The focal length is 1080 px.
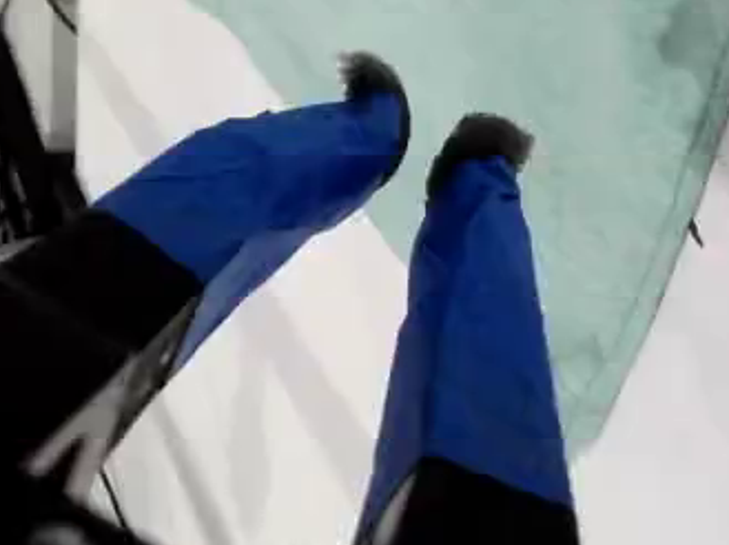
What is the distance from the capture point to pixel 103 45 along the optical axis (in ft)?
1.784

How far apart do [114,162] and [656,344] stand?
0.393m

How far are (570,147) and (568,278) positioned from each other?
1.13 inches

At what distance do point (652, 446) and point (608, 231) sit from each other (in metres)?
0.045

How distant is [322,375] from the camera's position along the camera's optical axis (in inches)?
14.23

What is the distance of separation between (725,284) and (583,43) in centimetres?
5.9

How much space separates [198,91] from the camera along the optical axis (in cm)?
44.7

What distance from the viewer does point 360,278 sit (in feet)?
1.085

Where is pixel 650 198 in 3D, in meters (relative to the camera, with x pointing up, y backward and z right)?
(0.015, -0.213, 0.057)

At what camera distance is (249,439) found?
42.5 cm

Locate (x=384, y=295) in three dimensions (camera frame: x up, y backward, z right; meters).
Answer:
(-0.007, -0.318, 0.006)

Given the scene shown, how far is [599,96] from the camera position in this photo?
220 millimetres

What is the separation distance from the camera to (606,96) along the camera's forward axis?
21.9 cm

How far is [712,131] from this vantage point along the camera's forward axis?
0.197 meters

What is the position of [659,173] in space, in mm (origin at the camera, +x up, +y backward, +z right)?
(19, -209, 58)

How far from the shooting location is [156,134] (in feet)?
1.631

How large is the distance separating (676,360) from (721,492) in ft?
0.087

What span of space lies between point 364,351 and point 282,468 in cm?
8.7
